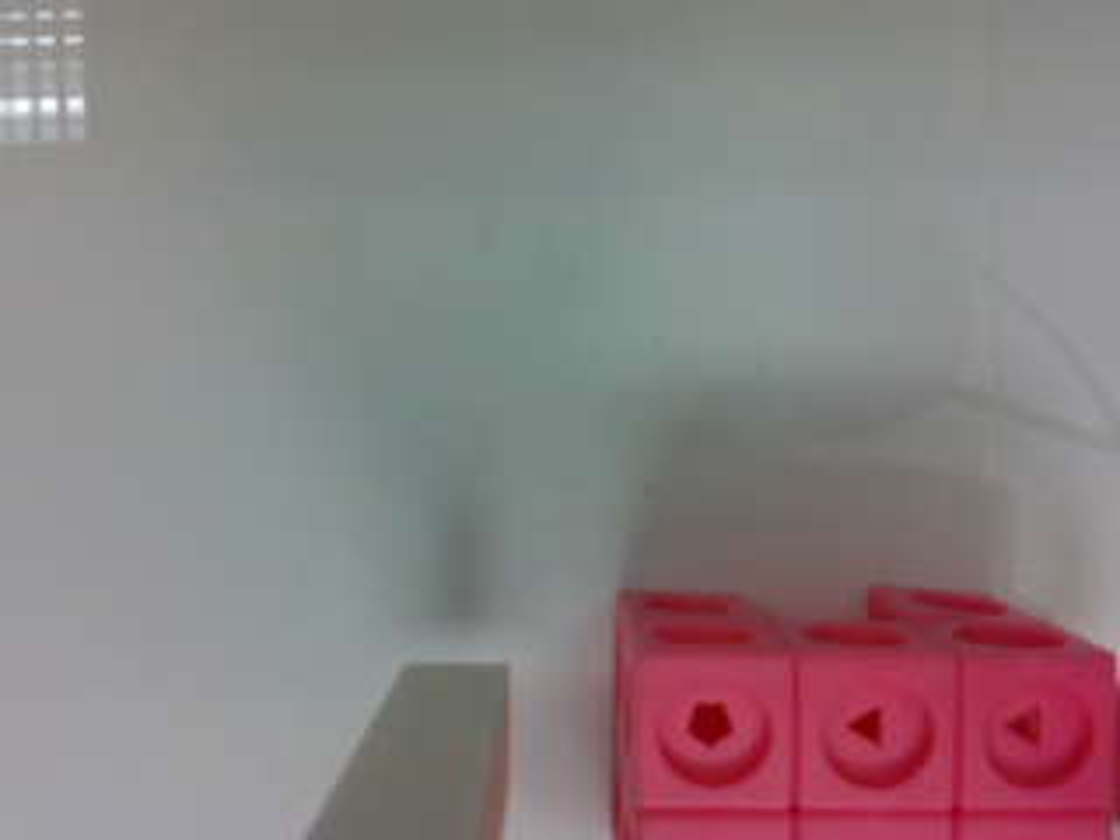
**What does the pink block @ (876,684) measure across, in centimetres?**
1.9 cm

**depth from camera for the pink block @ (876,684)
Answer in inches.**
It's 5.2 in away.

